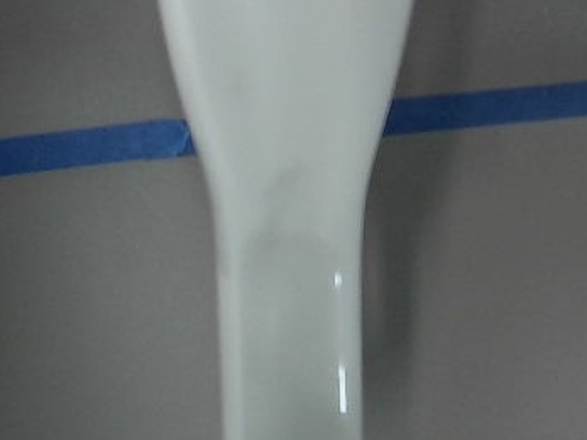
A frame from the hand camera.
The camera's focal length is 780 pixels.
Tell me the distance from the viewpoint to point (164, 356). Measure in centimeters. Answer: Roughly 21.4 centimeters from the viewpoint.
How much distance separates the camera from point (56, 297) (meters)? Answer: Somewhere near 0.201 meters.
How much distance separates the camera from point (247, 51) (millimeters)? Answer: Approximately 113 millimeters.
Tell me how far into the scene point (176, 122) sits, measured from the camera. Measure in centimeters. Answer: The camera is 19.0 centimeters from point (176, 122).
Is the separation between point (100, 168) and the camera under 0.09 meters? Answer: No.
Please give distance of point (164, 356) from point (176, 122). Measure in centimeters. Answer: Roughly 6.6 centimeters in a straight line.
